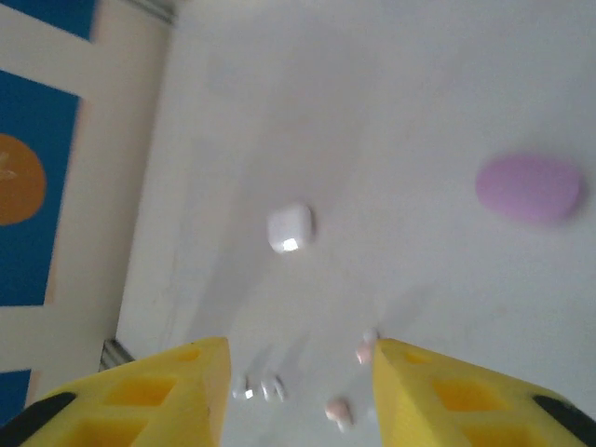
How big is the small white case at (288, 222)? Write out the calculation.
Real size ≈ 4.8 cm
Endpoints: (284, 207), (297, 250)
Size in the image = sqrt((297 - 284)^2 + (250 - 207)^2) = 45 px
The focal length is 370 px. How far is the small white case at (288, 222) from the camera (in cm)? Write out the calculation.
Distance from the camera = focal length * real size / size in the image = 370 * 4.8 / 45 = 39.5 cm
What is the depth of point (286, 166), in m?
0.432
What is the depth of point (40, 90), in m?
0.661
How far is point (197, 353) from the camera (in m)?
0.081
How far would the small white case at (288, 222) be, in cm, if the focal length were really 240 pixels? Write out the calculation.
Distance from the camera = focal length * real size / size in the image = 240 * 4.8 / 45 = 25.6 cm
